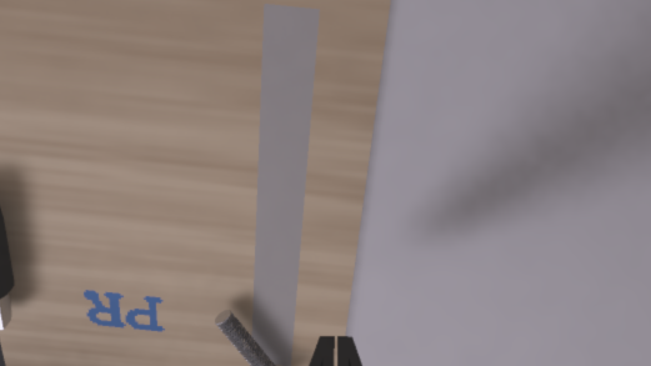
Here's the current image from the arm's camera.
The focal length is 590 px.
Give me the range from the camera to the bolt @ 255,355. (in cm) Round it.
about 18 centimeters
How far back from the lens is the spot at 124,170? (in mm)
about 158 millimeters
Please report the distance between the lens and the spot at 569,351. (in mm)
about 180 millimeters
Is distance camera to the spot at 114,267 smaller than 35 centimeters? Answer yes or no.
yes
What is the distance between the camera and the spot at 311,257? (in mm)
about 168 millimeters
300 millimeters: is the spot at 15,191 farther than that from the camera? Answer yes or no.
no
